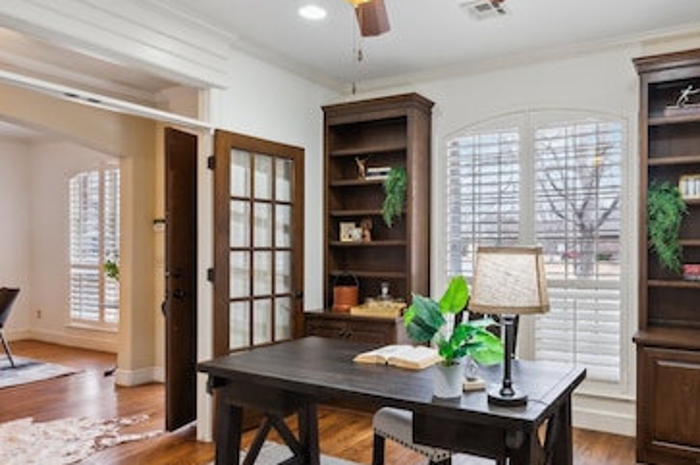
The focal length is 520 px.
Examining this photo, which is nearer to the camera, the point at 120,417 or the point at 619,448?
the point at 619,448

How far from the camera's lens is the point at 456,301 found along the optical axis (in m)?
1.89

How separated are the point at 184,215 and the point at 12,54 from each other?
1.90 m

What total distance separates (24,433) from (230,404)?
2555mm

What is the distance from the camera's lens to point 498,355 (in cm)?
181

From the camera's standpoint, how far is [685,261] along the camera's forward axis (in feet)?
10.6

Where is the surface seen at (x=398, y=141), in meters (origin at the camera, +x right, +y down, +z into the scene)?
(0.47, -0.81, 4.68)

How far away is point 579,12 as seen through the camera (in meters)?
3.14

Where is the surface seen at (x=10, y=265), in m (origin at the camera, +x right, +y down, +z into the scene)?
(-4.59, 0.46, 8.36)

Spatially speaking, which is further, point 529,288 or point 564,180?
point 564,180

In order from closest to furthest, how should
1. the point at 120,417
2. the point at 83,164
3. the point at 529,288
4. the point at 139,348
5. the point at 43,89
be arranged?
the point at 529,288
the point at 43,89
the point at 120,417
the point at 139,348
the point at 83,164

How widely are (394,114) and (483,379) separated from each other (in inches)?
110

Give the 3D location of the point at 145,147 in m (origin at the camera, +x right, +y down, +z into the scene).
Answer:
(-2.00, -0.86, 5.86)

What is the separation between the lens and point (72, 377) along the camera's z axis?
598cm

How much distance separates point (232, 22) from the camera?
12.4 ft

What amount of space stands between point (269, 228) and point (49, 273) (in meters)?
5.16

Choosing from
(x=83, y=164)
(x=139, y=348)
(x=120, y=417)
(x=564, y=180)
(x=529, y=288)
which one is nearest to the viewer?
(x=529, y=288)

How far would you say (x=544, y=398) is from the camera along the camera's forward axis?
70.9 inches

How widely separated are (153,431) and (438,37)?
355 cm

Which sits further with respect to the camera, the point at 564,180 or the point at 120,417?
the point at 120,417

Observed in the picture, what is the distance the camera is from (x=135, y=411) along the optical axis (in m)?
4.69

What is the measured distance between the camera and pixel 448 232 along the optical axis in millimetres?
4392

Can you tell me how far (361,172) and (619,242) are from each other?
231cm
